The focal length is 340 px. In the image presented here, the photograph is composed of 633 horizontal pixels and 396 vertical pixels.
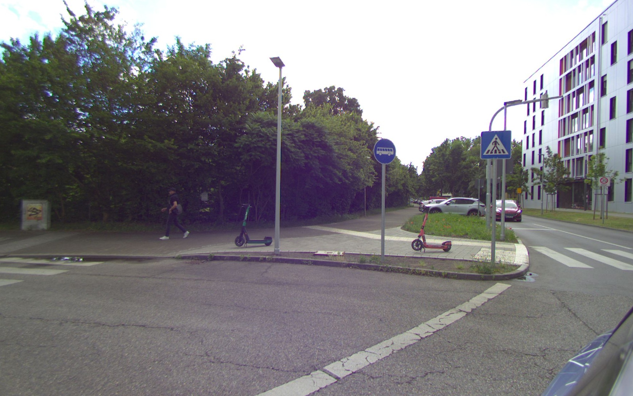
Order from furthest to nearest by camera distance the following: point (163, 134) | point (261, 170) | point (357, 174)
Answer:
point (357, 174) → point (261, 170) → point (163, 134)

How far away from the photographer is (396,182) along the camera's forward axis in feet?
127

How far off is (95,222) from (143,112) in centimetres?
515

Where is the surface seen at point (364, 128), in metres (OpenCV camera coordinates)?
(4.46, -6.29, 31.41)

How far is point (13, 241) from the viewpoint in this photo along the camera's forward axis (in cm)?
1031

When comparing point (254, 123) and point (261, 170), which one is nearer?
point (254, 123)

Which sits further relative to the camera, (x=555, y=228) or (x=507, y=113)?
(x=555, y=228)

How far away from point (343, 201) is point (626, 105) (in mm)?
32464

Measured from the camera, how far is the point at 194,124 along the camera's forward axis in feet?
47.1

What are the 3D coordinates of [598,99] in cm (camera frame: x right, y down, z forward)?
(3220, -1083, 3888)

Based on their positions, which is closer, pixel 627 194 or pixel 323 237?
pixel 323 237

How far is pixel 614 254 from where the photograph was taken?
31.3ft

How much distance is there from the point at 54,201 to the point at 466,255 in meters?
16.3

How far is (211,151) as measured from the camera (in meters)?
13.8

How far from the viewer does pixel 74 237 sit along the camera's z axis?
37.3 feet

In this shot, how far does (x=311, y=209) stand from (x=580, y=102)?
4302 centimetres

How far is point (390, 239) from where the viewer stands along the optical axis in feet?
37.6

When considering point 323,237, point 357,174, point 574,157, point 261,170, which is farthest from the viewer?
point 574,157

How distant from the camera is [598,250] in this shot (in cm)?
1013

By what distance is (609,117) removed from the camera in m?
36.7

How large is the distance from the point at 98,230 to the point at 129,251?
4.85 meters

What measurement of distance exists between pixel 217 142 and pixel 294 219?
5397 millimetres

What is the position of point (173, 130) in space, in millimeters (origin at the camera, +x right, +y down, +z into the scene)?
(-6559, -3005, 15258)
